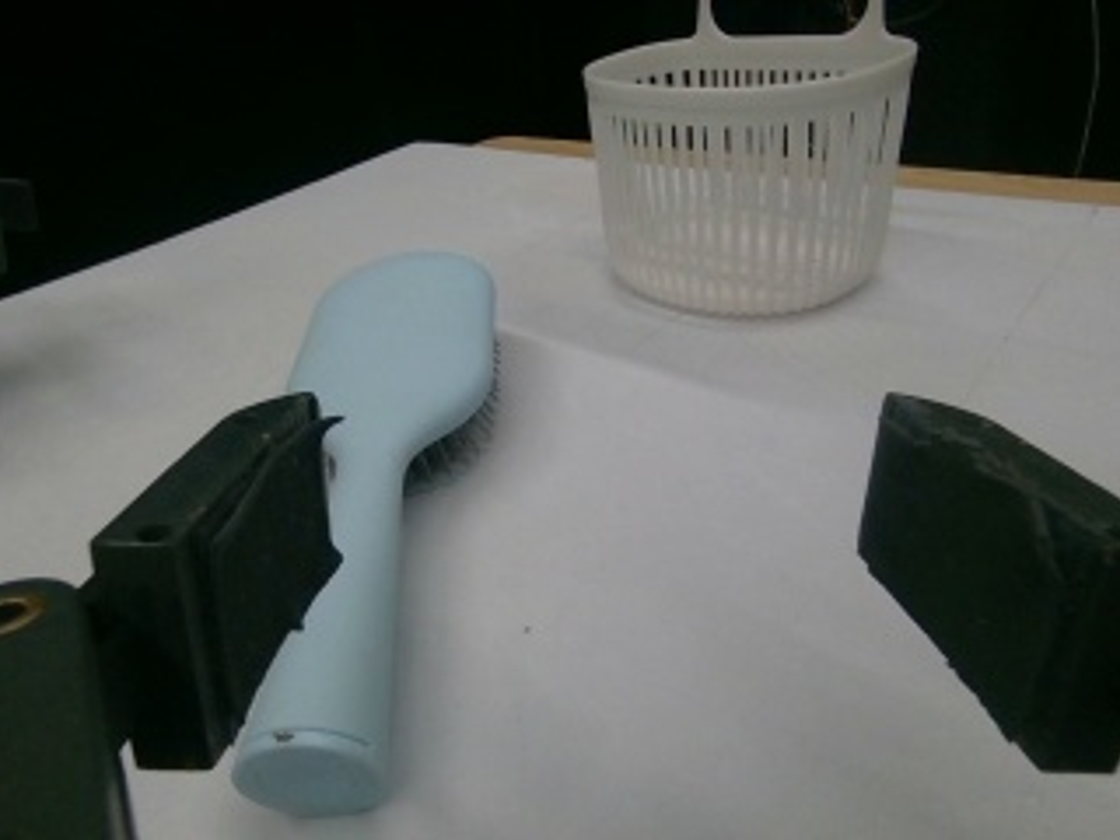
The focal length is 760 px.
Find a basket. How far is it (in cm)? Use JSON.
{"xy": [743, 124], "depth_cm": 26.7}
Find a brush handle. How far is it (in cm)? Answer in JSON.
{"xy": [316, 733], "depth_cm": 14.6}
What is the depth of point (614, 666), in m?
0.184
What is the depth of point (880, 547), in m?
0.098
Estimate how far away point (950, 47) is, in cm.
144.1
